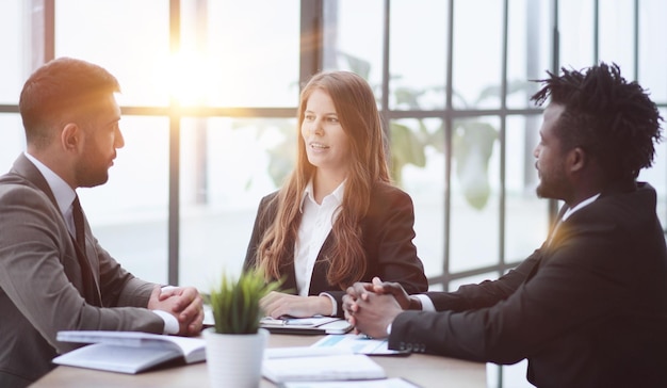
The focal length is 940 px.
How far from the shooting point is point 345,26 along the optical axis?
412 centimetres

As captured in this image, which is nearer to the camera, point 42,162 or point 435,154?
point 42,162

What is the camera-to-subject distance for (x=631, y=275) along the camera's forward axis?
2.10m

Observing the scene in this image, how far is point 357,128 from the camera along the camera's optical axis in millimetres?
3023

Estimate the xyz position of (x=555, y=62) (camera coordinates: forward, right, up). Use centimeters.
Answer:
(547, 129, 76)

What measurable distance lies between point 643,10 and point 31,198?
5.57 m

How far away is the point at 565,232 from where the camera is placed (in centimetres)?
214

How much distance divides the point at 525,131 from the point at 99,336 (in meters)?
3.86

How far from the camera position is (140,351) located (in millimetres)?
2031

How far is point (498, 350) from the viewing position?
2.07 metres

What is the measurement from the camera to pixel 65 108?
7.94ft

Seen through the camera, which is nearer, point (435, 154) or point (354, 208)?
point (354, 208)

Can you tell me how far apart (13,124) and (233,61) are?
87cm

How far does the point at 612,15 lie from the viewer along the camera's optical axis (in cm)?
630

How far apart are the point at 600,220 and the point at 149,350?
1029mm

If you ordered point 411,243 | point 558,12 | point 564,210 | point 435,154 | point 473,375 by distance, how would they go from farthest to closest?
point 558,12
point 435,154
point 411,243
point 564,210
point 473,375

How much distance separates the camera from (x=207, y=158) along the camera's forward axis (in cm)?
375

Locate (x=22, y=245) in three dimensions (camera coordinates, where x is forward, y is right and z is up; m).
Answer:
(2.14, -0.71, -0.12)

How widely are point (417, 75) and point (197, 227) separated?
1400 millimetres

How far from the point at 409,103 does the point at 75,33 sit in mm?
1653

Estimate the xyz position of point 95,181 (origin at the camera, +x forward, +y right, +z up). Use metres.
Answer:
(2.51, -0.63, 0.03)

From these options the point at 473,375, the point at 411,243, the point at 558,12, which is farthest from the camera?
the point at 558,12
